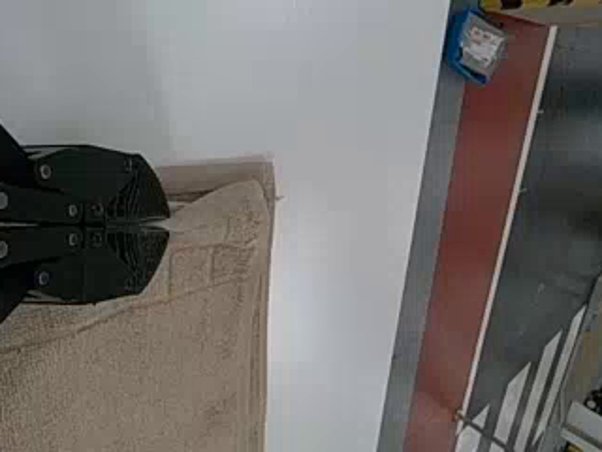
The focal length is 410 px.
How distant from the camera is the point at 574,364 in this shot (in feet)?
19.752

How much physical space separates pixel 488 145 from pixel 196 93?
231.5 cm

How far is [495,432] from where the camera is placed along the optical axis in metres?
4.321

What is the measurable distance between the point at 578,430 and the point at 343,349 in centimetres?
784.5

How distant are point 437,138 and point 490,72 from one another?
345 mm

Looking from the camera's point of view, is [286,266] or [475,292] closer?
[286,266]

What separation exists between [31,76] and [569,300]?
5811 mm

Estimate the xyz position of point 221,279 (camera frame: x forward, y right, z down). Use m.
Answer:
(0.266, -0.052, 0.035)

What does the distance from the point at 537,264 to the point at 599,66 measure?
5.398 ft

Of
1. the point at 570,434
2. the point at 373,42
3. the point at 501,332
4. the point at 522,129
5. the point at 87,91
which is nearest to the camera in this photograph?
the point at 87,91

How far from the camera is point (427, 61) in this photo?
341mm

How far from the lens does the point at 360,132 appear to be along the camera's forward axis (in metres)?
0.318

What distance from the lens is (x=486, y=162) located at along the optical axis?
2.274 metres

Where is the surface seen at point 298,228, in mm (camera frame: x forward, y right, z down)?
(309, -2, 2)

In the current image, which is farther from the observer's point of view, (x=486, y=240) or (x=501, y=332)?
(x=501, y=332)

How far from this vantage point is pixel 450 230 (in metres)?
2.226

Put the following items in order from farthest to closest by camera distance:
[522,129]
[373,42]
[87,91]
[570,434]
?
[570,434], [522,129], [373,42], [87,91]

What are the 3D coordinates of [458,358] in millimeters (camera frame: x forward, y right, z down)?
(2911, 1131, 955)

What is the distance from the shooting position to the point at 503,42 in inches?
65.77

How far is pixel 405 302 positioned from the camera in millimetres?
2132

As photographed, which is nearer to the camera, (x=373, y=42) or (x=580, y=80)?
(x=373, y=42)

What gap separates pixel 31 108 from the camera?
186 mm

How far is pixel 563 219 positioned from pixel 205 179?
420.0 centimetres
